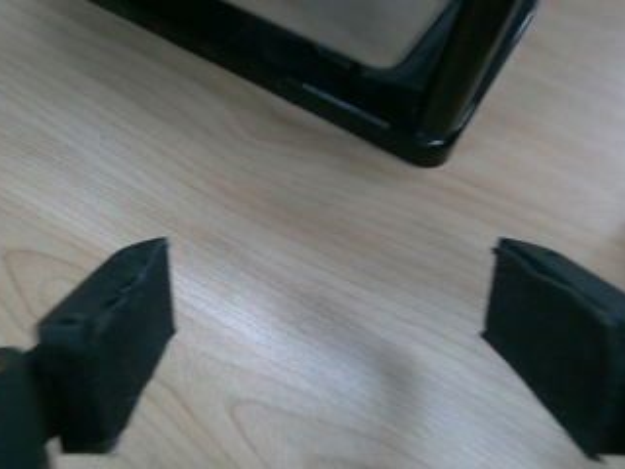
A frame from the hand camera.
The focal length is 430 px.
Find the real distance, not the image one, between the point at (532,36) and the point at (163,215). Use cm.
20.6

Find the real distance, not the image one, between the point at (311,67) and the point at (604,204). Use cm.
13.3

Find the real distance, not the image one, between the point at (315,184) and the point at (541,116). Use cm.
11.1

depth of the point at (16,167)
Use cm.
16.7

